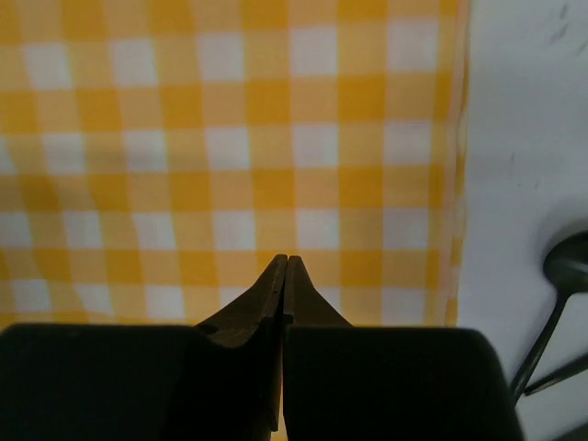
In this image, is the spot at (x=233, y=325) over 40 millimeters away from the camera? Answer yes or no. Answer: yes
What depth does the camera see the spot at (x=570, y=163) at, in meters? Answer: About 0.21 meters.
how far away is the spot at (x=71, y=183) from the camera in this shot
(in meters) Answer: 0.24 meters, roughly.
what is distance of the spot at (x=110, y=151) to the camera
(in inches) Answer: Close to 9 inches.
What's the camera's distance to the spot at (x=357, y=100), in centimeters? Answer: I'd estimate 21 centimeters.
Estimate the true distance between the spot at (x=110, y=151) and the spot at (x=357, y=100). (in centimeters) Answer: Just about 16 centimeters.
